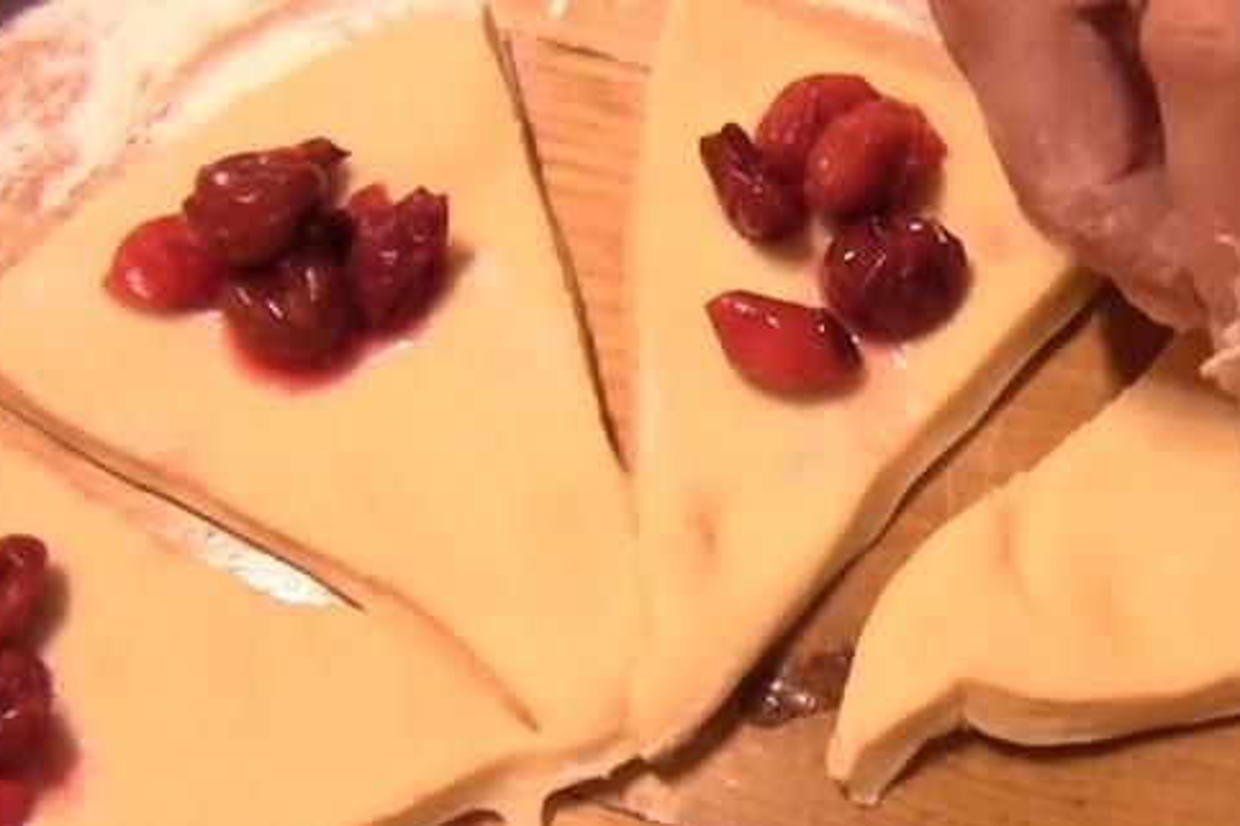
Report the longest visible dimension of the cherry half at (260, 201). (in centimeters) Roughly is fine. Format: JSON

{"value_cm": 2}

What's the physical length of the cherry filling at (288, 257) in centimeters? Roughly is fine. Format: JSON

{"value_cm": 4}

